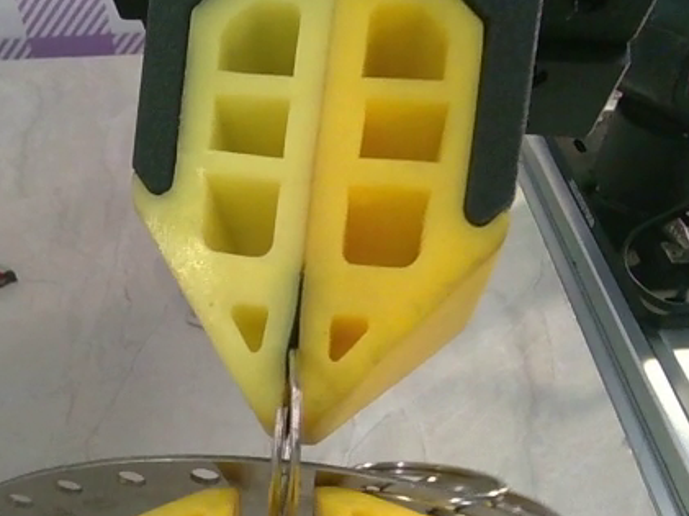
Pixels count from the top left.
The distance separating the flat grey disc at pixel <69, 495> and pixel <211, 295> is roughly 0.044 meters.
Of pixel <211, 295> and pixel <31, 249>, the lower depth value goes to pixel <211, 295>.
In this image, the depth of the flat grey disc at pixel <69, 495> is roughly 0.097 meters.
